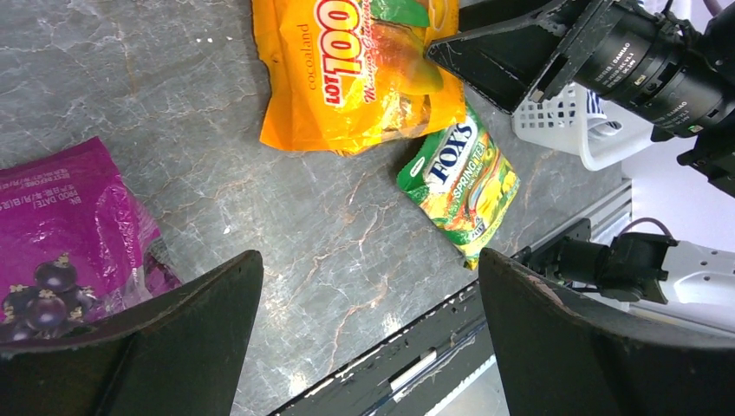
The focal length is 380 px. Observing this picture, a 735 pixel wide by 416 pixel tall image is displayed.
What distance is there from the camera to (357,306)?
0.356 meters

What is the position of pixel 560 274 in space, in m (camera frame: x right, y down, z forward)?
(0.282, 0.098, 0.563)

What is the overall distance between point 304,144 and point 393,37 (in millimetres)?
99

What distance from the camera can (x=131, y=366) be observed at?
68 millimetres

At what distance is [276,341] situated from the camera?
30.8cm

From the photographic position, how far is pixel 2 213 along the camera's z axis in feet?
0.503

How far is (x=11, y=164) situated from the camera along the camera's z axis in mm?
200

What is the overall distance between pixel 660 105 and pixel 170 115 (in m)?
0.337

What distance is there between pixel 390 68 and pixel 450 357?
13.27 inches

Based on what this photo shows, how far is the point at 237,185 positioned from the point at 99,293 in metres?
0.121

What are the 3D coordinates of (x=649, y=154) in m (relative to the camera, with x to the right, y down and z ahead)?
(0.525, -0.104, 0.705)

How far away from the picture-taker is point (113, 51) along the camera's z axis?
0.222 m

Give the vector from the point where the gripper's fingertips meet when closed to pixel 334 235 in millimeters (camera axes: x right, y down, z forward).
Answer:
(-33, 4, 182)

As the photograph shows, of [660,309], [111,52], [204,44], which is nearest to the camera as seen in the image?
[111,52]

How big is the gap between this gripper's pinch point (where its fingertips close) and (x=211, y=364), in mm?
68

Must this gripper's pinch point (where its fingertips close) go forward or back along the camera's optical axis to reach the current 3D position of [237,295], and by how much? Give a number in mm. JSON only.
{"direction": "back", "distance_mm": 29}

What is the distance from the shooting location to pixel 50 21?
0.203 metres

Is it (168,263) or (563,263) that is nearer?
(168,263)

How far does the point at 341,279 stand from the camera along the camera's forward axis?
34.2cm

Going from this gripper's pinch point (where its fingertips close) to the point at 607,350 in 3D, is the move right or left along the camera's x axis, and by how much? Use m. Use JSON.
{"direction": "right", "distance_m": 0.044}

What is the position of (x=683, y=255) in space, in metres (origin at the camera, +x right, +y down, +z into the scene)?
(0.373, 0.055, 0.446)

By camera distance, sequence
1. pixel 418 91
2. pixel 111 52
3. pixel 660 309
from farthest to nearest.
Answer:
pixel 660 309 > pixel 418 91 > pixel 111 52

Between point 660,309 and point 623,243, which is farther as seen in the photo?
point 660,309

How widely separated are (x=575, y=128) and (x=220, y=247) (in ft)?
1.159

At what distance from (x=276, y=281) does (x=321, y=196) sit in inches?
3.10

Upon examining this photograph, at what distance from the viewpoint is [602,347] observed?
0.222 ft

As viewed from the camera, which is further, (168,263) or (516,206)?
(516,206)
